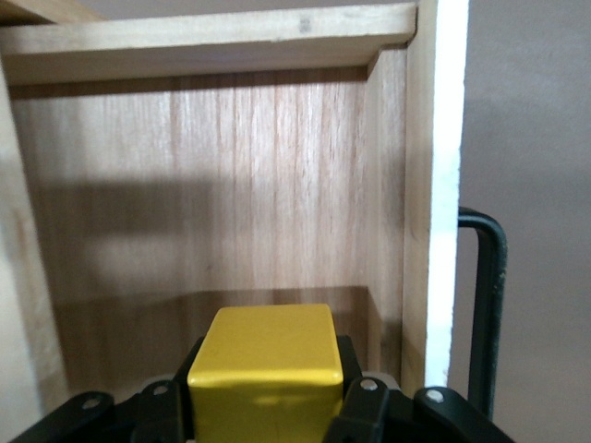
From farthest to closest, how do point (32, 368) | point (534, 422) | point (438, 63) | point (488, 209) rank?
point (534, 422), point (488, 209), point (32, 368), point (438, 63)

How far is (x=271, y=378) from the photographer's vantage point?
10.2 cm

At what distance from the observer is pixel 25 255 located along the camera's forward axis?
0.394 ft

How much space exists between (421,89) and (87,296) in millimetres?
151

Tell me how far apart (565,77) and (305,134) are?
0.832 feet

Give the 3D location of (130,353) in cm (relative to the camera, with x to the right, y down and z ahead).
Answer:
(-7.3, 5.7, 15.5)

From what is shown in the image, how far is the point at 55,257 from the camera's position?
0.15 m

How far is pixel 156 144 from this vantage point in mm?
135

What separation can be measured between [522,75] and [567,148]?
6.9 cm

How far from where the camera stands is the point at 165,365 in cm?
15.9

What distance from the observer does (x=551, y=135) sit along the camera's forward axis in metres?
0.28

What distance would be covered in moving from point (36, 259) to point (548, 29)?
0.35m

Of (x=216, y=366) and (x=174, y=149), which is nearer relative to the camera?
(x=216, y=366)

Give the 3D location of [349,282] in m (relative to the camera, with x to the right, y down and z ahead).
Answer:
(0.021, 0.025, 0.146)

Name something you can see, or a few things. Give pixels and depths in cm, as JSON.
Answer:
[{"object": "block", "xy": [263, 356], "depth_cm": 10.9}]

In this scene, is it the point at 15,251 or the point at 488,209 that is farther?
the point at 488,209

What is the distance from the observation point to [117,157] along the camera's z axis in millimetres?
136

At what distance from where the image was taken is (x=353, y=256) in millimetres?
145
